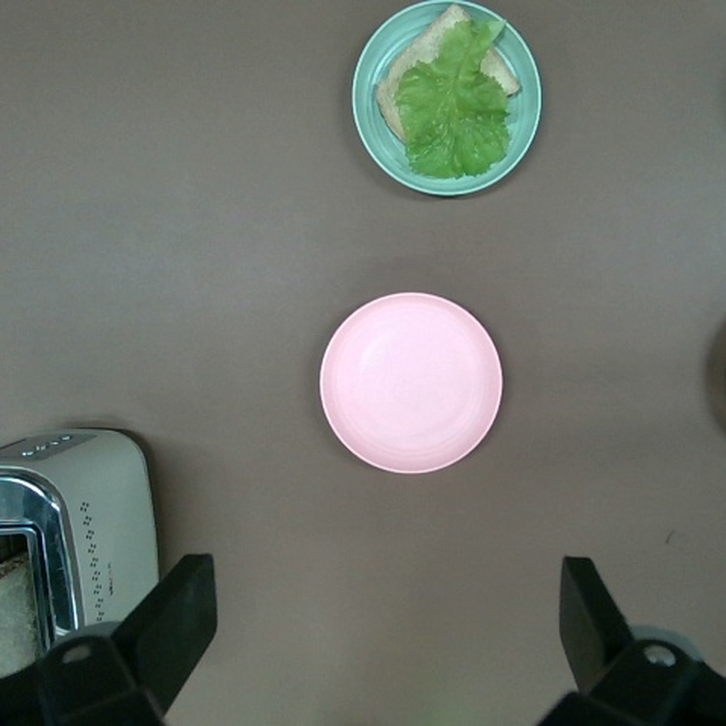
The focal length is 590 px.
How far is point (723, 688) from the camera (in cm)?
10.2
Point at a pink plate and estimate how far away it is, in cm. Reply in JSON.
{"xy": [413, 384], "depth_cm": 65.8}
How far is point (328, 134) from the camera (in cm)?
63.1
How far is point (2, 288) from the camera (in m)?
0.638
